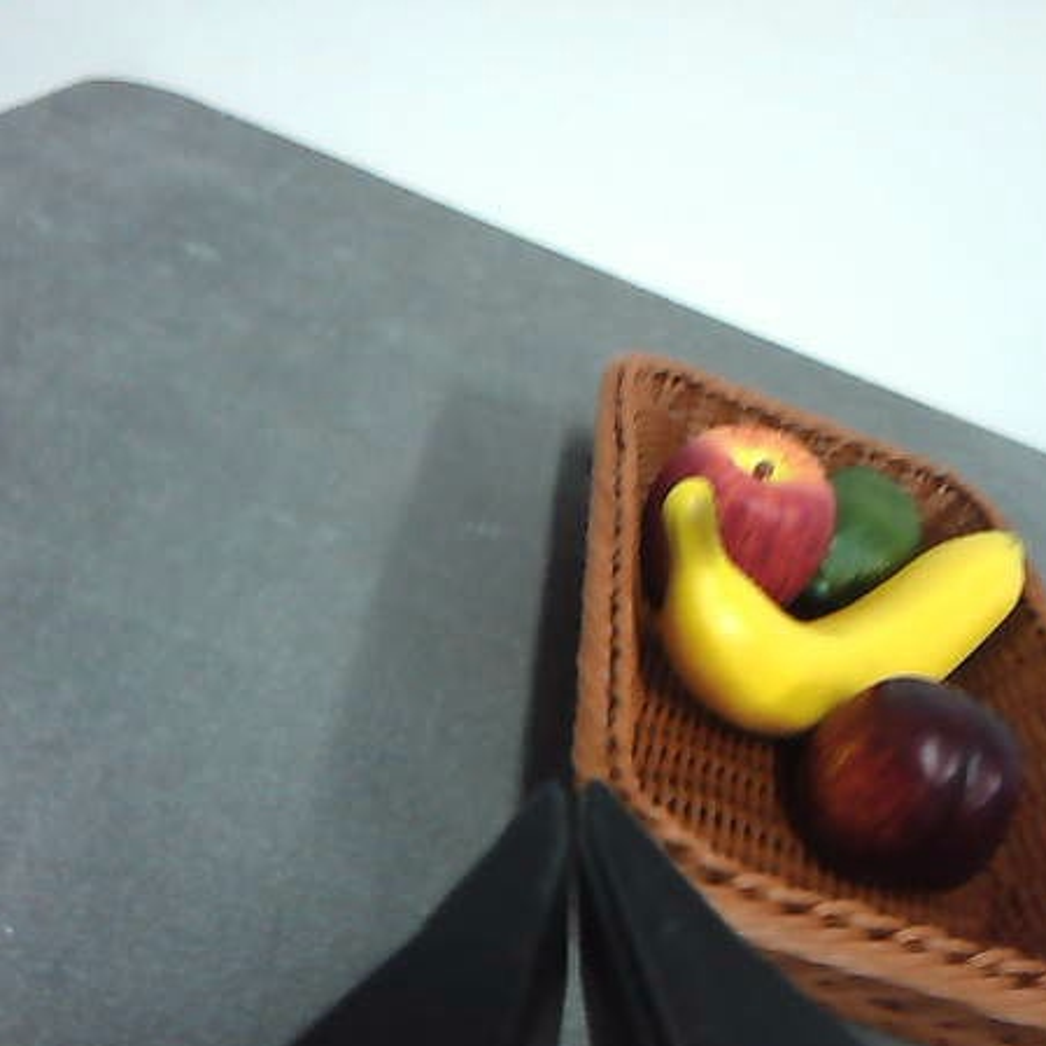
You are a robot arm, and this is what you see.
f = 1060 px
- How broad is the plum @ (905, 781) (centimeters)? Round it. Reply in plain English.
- The plum @ (905, 781) is approximately 7 cm in width.
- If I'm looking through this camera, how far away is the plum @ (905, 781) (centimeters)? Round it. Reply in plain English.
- The distance from the camera to the plum @ (905, 781) is 30 cm.
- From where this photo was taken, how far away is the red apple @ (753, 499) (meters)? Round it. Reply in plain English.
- From where the picture was taken, the red apple @ (753, 499) is about 0.37 m away.
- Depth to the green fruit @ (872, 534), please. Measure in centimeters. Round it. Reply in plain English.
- The z-distance from the camera to the green fruit @ (872, 534) is 42 cm.
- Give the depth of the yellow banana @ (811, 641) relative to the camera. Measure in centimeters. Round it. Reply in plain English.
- In camera coordinates, the yellow banana @ (811, 641) has a depth of 34 cm.
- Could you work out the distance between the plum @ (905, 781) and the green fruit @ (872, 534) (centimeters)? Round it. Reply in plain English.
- The Euclidean distance from the plum @ (905, 781) to the green fruit @ (872, 534) measures 14 cm.
